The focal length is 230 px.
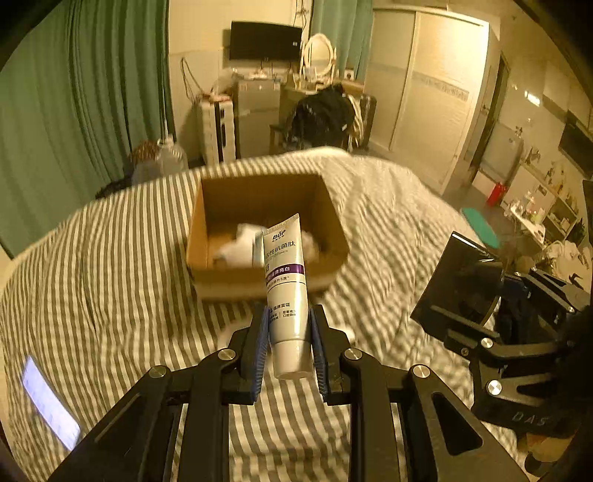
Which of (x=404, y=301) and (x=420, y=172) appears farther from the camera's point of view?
(x=420, y=172)

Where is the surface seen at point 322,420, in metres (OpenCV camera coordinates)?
(0.042, 0.200, 0.221)

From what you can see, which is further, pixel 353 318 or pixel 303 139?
pixel 303 139

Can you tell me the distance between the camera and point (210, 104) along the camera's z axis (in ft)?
4.732

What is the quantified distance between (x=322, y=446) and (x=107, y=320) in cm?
37.9

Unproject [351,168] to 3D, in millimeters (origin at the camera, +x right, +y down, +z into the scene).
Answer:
(192, -257, 631)

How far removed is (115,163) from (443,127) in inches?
127.76

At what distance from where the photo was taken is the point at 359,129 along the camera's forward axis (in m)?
1.427

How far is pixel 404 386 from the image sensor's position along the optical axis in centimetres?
6.4

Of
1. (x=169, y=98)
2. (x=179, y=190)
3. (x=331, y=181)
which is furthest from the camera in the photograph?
(x=169, y=98)

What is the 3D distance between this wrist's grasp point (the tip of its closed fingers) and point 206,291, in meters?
0.211

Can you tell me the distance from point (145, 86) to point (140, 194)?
187.0 cm

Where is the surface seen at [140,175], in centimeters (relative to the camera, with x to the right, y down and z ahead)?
(-118.8, -63.5, 148.4)

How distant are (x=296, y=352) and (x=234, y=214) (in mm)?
369

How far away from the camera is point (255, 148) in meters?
1.928

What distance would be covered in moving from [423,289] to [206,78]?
88.71 inches

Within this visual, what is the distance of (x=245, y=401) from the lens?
6.6cm

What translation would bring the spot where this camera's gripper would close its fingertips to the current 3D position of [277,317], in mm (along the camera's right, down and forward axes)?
(-5, -3, -18)

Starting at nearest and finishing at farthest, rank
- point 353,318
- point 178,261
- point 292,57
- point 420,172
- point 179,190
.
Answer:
point 353,318 < point 178,261 < point 179,190 < point 292,57 < point 420,172

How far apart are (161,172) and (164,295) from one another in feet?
4.754

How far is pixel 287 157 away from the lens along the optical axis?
626mm

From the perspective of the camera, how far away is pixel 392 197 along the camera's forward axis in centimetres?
54.9

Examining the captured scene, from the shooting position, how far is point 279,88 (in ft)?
5.380

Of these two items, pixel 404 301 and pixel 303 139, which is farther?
pixel 303 139

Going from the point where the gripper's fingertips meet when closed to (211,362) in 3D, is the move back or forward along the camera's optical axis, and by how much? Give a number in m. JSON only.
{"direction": "back", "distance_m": 0.057}

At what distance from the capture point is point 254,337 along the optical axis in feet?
0.297

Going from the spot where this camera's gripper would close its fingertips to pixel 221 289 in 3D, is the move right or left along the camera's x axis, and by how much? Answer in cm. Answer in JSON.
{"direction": "left", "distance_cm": 9.3}
